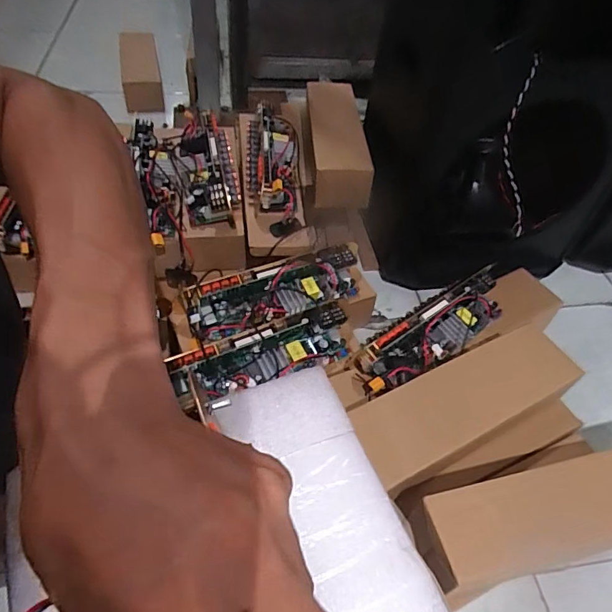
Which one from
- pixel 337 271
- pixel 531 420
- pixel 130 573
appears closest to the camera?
pixel 130 573

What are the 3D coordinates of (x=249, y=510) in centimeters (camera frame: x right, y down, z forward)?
(-1.6, 5.7, 13.3)

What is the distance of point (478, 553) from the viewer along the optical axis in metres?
0.426

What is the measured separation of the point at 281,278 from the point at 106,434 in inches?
20.74

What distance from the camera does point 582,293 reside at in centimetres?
87.3

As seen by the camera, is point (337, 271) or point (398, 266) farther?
point (398, 266)

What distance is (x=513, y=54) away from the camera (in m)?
0.645

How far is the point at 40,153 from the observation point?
0.801 feet

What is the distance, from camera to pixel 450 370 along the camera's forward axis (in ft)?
1.795

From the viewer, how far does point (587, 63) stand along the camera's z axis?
2.128ft

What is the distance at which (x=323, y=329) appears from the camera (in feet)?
2.093

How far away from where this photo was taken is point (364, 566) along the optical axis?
0.269 meters

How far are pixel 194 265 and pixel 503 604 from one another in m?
0.592

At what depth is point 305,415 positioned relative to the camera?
32.6 centimetres

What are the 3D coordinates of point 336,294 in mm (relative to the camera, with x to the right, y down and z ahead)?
(45, -17, 684)

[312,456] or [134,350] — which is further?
[312,456]

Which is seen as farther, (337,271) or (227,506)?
(337,271)

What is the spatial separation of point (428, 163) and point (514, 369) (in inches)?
17.41

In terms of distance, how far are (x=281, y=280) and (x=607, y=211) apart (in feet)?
1.979

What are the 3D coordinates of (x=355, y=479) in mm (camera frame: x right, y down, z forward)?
(32, 111, 302)

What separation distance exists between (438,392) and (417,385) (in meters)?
0.024

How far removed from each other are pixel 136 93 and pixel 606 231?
1.051 metres

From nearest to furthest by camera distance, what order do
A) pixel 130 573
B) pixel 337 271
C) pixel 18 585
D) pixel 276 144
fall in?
pixel 130 573 → pixel 18 585 → pixel 337 271 → pixel 276 144
